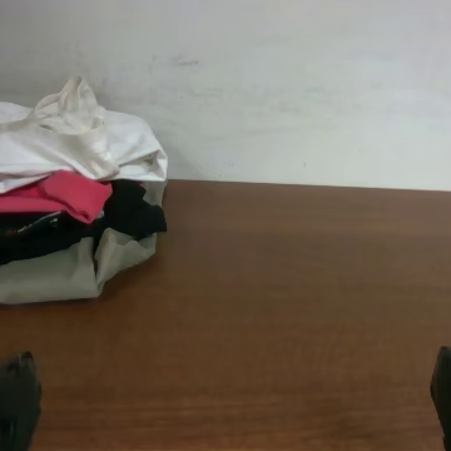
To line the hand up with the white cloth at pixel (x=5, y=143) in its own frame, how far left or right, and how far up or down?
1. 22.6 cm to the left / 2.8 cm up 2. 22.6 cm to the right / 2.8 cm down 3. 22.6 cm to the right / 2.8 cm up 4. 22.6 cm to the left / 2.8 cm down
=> 4
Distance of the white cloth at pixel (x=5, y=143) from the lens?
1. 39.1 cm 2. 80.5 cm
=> 1
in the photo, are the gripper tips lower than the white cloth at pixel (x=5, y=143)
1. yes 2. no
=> 1
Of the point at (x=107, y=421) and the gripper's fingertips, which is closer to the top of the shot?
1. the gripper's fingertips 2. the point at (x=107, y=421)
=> 1
